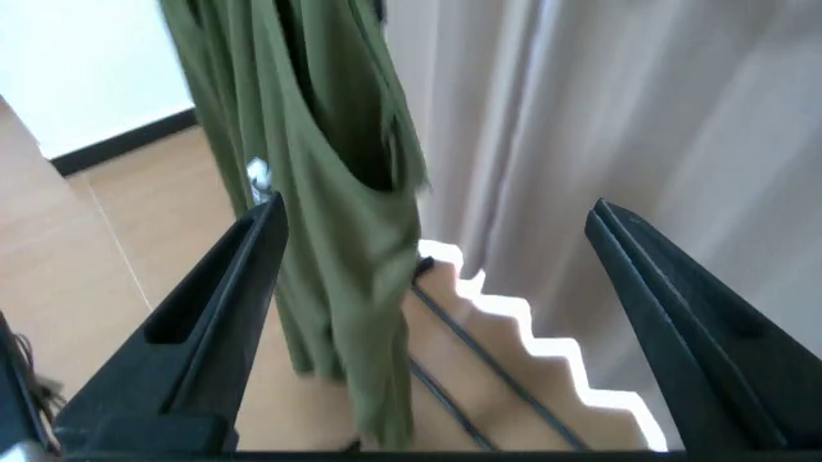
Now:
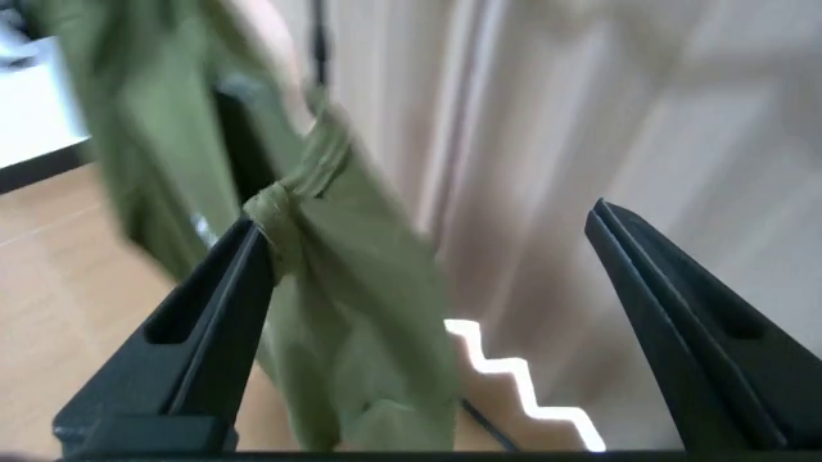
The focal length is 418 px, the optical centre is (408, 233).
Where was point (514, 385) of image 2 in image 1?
[567, 369]
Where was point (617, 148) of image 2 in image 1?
[699, 108]
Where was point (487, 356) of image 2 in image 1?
[536, 335]
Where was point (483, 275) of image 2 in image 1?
[538, 252]
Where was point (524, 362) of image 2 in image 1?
[576, 343]
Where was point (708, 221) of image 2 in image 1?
[807, 188]
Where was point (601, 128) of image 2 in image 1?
[681, 87]
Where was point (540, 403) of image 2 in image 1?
[595, 387]
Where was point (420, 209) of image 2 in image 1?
[473, 183]
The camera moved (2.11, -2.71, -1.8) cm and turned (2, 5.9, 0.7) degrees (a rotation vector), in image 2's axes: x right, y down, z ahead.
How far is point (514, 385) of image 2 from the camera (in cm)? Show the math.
In image 1: (567, 369)
Lens distortion: small
With the camera's turn undone = (567, 369) rotated by (-2, -5.9, -0.7) degrees = (523, 379)
Disparity in x = 523 - 514 = 9 px, too small to triangulate
Estimated depth ~ 107.1 cm
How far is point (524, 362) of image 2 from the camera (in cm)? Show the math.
In image 1: (576, 343)
Lens distortion: small
With the camera's turn undone = (576, 343) rotated by (-2, -5.9, -0.7) degrees = (531, 353)
Disparity in y = 353 - 362 = -9 px, too small to triangulate
Estimated depth ~ 111.2 cm
